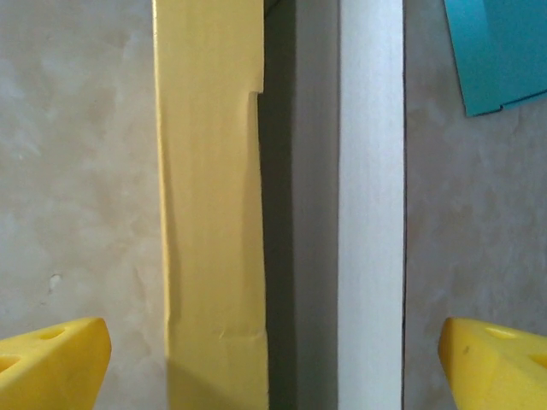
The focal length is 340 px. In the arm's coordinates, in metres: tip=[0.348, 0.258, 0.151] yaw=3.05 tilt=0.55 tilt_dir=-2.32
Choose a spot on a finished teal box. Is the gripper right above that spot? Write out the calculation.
Finished teal box: pixel (498, 34)
Where the gripper would land: (272, 332)
Gap right in the picture ~ 0.227 m
Gap up in the picture ~ 0.170 m
Picture right, in the arm's axes = (cos(yaw), sin(yaw)) = (cos(3.05), sin(3.05)) = (-0.996, 0.091)
Picture up, in the arm's axes = (-sin(yaw), cos(yaw)) = (-0.091, -0.996)
Move = gap right * picture right + gap up * picture up = 0.227 * (-0.996, 0.091) + 0.170 * (-0.091, -0.996) = (-0.242, -0.149) m
Goal = tip + move = (0.348, 0.258) + (-0.242, -0.149) = (0.106, 0.109) m
Length of the move = sqrt((-0.242)**2 + (-0.149)**2) = 0.284 m
Lined up (within 0.02 m)? 0.284 >= 0.02, so no
